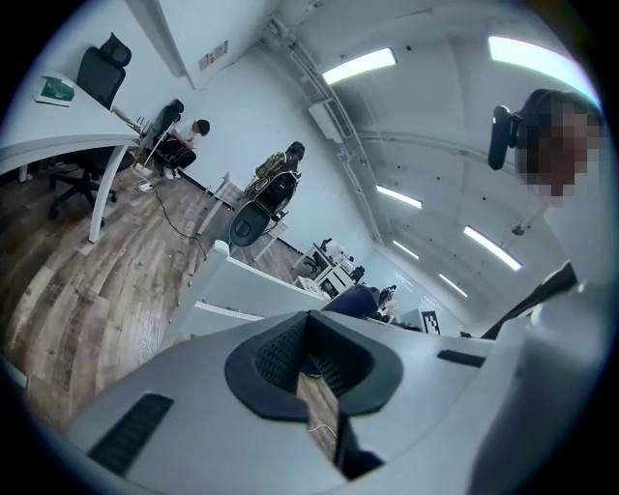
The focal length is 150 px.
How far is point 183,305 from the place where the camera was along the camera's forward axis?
210 mm

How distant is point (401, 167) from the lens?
9.858 feet

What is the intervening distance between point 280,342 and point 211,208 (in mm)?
2919

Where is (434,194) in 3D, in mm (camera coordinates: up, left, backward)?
(1206, -3103, -2789)

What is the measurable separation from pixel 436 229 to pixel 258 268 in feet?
16.510

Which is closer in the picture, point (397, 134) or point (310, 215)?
point (397, 134)

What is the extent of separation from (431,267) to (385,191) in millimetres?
4142

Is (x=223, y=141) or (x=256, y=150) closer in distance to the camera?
(x=223, y=141)

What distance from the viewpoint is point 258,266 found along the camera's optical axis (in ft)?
7.063

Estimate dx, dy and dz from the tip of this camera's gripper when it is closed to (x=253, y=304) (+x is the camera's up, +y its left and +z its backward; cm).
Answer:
(-7.7, 12.4, -18.3)

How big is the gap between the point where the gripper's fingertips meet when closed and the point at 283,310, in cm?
28.3

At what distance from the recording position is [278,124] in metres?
2.586

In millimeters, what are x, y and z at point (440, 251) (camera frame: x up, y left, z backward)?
(-279, -4845, -4223)

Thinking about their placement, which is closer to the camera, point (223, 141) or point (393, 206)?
point (223, 141)

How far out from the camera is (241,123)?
2.264 meters

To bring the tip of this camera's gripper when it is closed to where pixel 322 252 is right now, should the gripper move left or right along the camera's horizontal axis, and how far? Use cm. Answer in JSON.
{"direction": "right", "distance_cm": 29.9}

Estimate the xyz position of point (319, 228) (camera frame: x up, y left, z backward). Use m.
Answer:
(0.503, -0.399, -4.657)

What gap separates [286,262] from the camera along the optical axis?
329.6 cm

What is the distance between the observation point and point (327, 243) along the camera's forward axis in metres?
4.474

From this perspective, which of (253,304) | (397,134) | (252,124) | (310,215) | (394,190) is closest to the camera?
(253,304)

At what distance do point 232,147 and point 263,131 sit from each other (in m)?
0.721

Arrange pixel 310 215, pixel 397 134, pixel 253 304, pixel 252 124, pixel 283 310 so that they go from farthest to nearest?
pixel 310 215 → pixel 252 124 → pixel 397 134 → pixel 283 310 → pixel 253 304

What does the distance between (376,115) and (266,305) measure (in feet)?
11.325

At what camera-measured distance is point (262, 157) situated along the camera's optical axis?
2838mm

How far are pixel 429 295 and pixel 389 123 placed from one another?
19.053ft

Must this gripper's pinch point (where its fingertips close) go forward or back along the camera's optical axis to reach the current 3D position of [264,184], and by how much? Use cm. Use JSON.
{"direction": "forward", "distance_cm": 120.0}

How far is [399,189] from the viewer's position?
3752 mm
